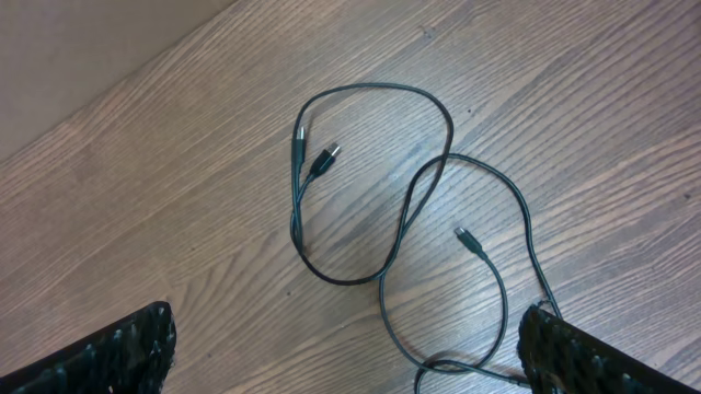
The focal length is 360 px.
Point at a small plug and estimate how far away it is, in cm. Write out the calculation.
Location: (324, 160)
Edges: (312, 174), (338, 145)
Apparent size = sqrt((338 - 312)^2 + (174 - 145)^2) = 39 px
Real size: about 4.2 cm
Depth = focal length * real size / apparent size = 360 * 4.2 / 39 = 38.8 cm
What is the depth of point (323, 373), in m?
0.369
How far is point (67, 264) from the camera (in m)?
0.422
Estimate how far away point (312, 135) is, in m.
0.387
